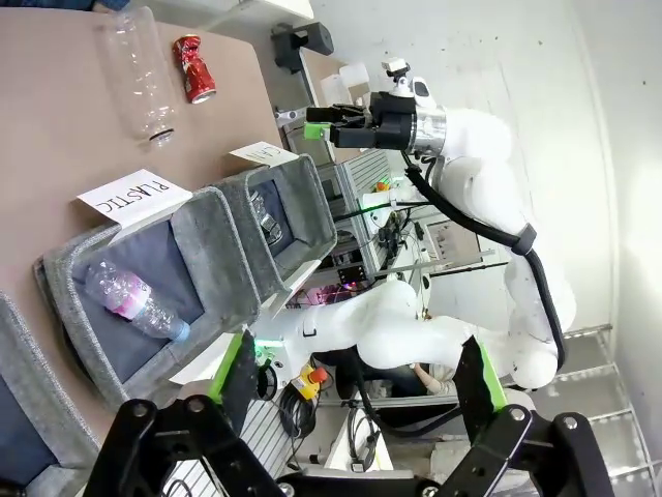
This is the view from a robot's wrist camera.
How far from the camera would you say the surface at column 313, row 378 is? No need to be exact. -> 94 centimeters
From the camera, how far is the surface at column 131, row 369? No need to be exact. -> 43 centimeters
Camera distance of the surface at column 92, row 211? No need to be exact. -> 42 centimeters
Is the surface at column 582, row 177 in front of the surface at column 183, row 42, as seen from the camera? (Y/N) -> N
What depth would a depth sensor at the camera report for the surface at column 52, row 337? No need to be exact. -> 34 centimeters
Estimate depth: the surface at column 120, row 266. No need to be exact. -> 44 centimeters
How much distance lies between the surface at column 92, row 211 and the surface at column 183, row 42, point to point? No need to be exact. -> 35 centimeters
